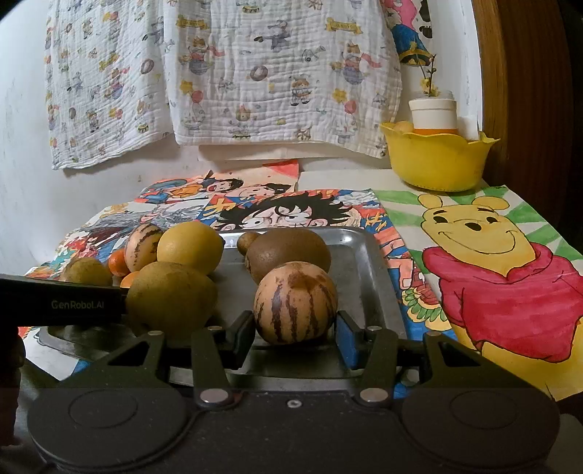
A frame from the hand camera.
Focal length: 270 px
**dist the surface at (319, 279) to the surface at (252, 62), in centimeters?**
49.7 centimeters.

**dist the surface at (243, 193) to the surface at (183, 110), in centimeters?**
21.5 centimeters.

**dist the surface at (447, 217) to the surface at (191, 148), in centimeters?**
53.8 centimeters.

